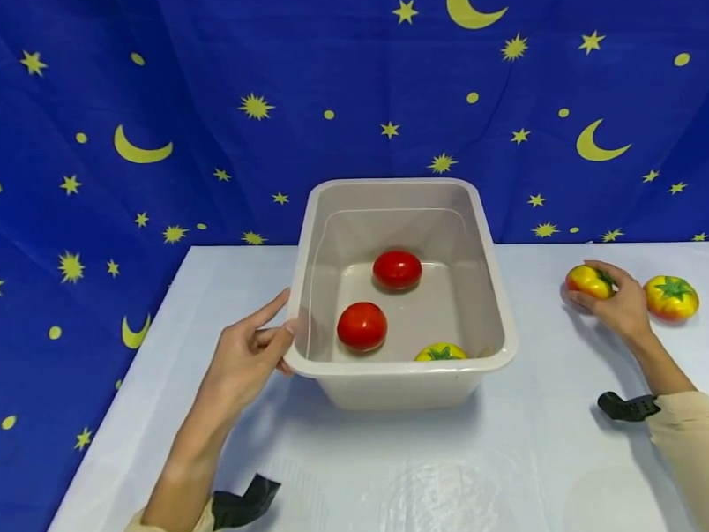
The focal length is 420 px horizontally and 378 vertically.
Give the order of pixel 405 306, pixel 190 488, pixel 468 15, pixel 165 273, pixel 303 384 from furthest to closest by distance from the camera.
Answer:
pixel 165 273 > pixel 405 306 > pixel 303 384 > pixel 468 15 > pixel 190 488

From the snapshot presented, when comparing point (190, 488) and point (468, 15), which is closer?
point (190, 488)

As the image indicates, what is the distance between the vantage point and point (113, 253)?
596 mm

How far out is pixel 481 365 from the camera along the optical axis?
0.386 meters

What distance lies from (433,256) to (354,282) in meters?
0.138

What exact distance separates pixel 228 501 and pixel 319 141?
0.461m

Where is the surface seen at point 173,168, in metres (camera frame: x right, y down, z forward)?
(-0.258, -0.157, 0.630)

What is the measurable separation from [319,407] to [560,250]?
1.610 ft

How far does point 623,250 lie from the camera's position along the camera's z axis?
0.678 m

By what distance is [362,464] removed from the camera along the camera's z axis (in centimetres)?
48.8

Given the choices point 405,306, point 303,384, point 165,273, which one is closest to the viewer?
point 303,384

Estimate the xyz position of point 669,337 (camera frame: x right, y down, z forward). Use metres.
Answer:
(0.457, 0.116, 0.564)

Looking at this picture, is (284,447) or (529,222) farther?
(529,222)

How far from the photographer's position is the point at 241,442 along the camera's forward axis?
517mm

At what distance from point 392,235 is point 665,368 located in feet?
1.349

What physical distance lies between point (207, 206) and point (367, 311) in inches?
12.99

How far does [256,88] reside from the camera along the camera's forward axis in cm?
50.8

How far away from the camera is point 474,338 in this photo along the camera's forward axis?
1.857ft

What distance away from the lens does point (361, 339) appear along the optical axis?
56.2 centimetres

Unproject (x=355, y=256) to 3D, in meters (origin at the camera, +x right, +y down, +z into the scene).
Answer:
(0.004, -0.017, 0.692)

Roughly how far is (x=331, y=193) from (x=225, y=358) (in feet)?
0.999

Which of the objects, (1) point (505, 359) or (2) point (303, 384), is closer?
(1) point (505, 359)

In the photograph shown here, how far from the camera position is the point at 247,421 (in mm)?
534
